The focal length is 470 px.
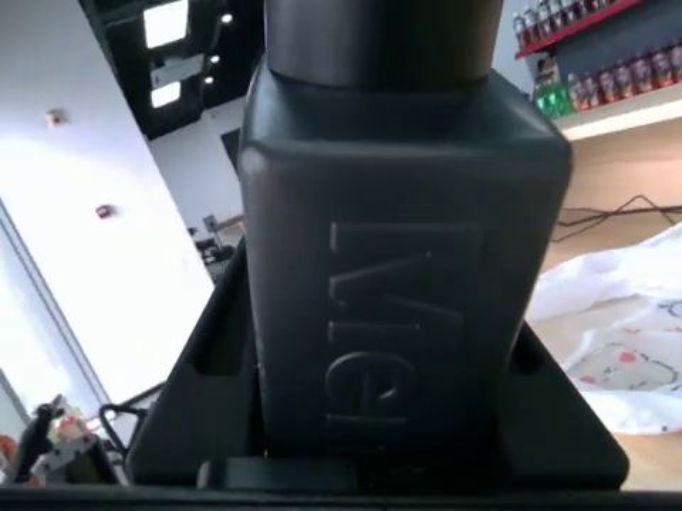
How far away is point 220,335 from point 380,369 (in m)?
0.034

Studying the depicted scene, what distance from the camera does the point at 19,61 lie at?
289.2cm

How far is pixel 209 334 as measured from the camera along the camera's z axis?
84 mm

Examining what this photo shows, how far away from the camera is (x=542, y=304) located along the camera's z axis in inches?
20.06

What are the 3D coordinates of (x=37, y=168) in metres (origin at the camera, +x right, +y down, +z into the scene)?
(-2.034, -0.586, 2.967)

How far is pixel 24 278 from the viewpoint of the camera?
2.942m

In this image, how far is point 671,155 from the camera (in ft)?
2.169

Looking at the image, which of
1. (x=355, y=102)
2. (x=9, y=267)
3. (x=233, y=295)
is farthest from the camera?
(x=9, y=267)

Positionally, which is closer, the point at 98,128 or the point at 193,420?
the point at 193,420

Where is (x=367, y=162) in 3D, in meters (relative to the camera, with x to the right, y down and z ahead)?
(0.003, -0.010, 0.050)

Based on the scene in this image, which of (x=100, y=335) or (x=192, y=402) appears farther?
(x=100, y=335)

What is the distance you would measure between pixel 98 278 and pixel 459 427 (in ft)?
11.638

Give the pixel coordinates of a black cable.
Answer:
[627, 209]

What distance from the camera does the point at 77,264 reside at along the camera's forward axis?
310.3 cm

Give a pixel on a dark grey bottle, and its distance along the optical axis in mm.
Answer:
[404,256], 55 mm

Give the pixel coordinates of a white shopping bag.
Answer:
(659,327)

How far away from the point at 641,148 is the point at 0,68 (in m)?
3.573

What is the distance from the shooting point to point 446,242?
0.179 ft

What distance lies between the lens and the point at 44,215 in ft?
9.852

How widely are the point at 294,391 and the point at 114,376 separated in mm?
3680
